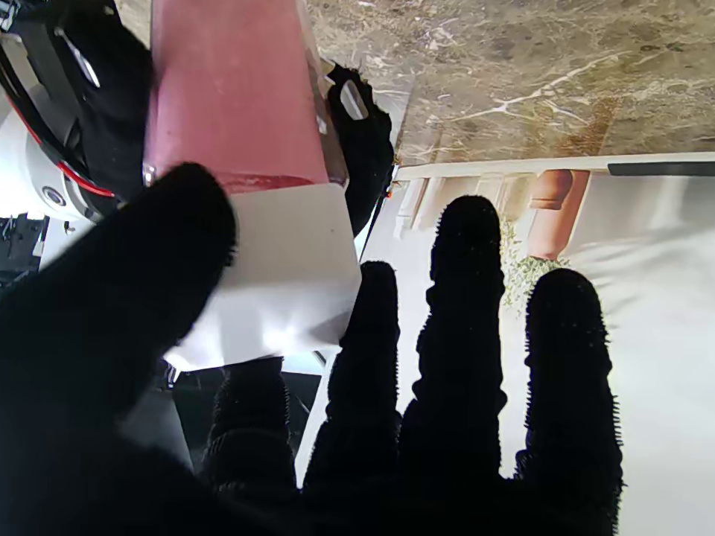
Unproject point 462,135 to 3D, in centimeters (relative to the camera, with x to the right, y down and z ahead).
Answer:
(16.4, -20.7, 65.6)

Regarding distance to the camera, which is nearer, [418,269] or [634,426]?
[634,426]

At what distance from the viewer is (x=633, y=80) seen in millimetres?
380

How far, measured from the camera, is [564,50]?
360 mm

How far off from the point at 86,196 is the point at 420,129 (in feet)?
1.882

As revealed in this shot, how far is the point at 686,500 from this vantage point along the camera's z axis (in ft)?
1.599

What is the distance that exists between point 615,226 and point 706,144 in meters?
0.184

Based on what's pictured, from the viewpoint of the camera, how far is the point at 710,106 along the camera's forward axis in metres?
0.390

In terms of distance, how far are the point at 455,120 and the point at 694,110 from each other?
0.886 feet

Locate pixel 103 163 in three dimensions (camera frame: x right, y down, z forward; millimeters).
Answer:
(-93, -38, 143)

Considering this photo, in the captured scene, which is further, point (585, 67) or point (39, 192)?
point (585, 67)

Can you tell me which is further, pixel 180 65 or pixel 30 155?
pixel 30 155

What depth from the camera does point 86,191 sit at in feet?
0.653

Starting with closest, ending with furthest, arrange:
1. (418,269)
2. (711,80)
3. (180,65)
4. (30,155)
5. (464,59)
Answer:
(180,65) → (30,155) → (711,80) → (464,59) → (418,269)

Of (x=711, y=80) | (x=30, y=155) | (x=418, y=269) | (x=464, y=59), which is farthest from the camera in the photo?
(x=418, y=269)

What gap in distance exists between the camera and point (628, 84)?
389mm

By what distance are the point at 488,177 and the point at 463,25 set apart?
0.546 metres

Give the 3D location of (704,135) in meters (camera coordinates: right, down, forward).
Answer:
(0.362, -0.139, 0.447)

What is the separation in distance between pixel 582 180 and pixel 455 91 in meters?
0.322

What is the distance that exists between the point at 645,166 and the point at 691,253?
133 millimetres

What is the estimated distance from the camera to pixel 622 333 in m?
0.596

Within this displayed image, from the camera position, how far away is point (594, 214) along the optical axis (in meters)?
0.665

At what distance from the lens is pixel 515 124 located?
55.6cm
